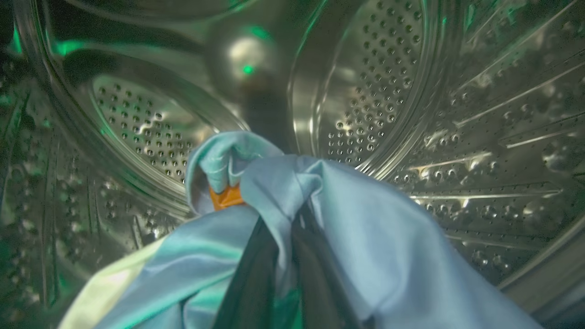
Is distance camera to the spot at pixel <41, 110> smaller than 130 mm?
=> No.
